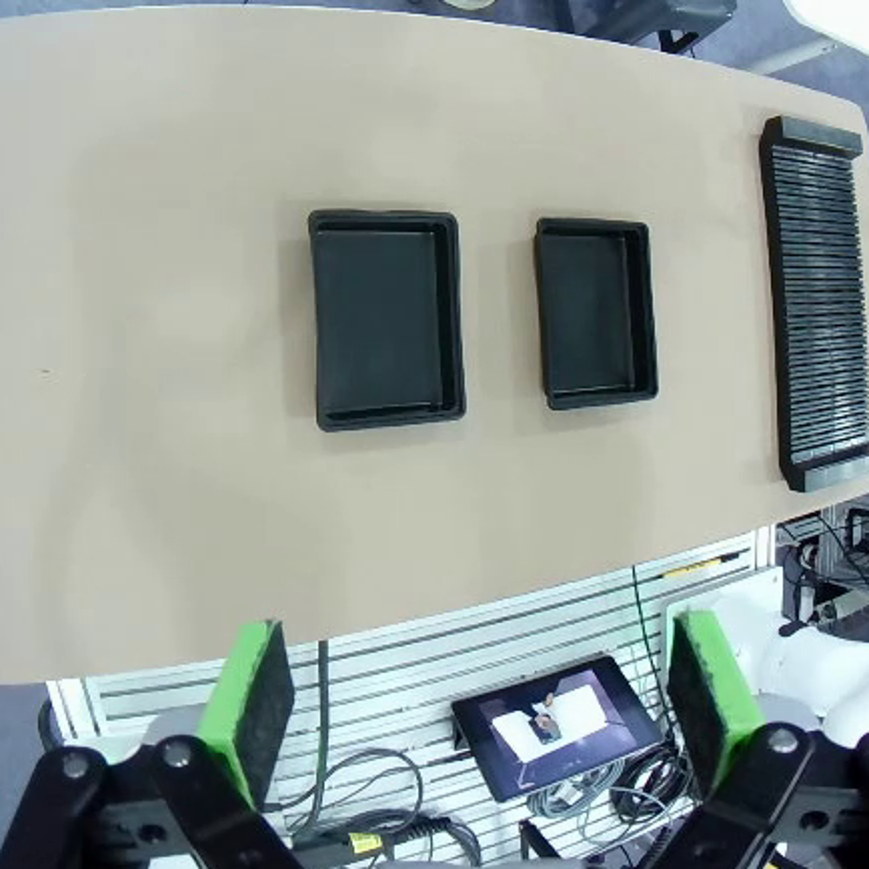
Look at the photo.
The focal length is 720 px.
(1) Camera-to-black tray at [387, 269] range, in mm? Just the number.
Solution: 651
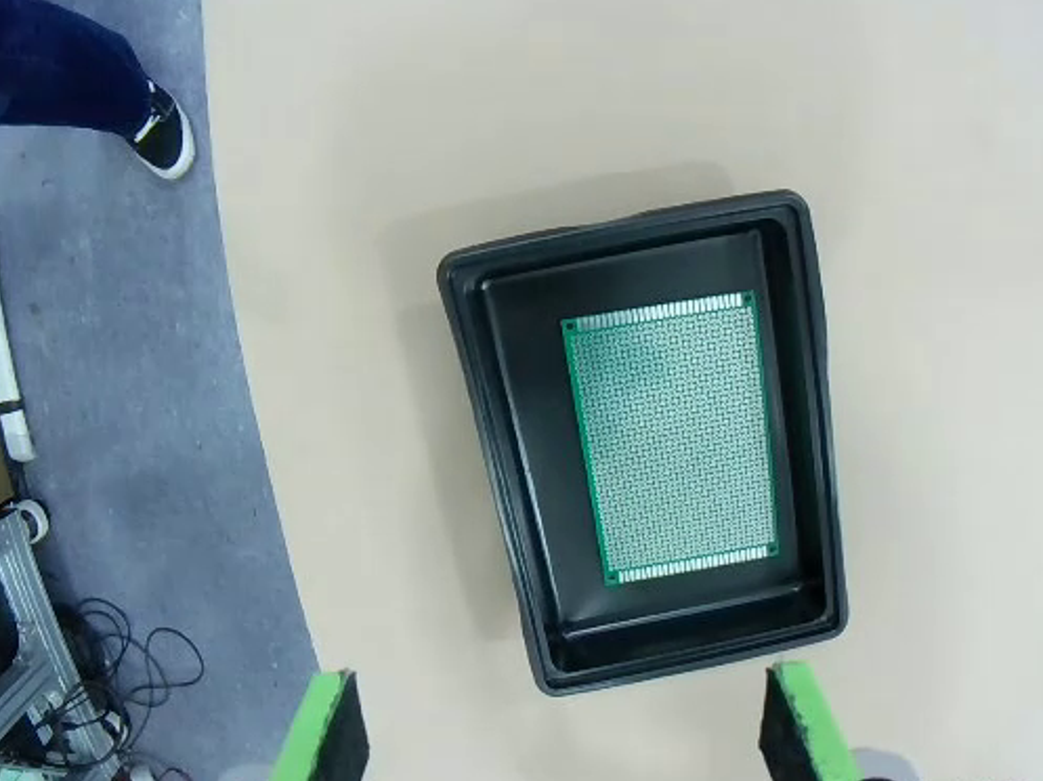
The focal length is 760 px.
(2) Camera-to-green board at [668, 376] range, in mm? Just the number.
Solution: 304
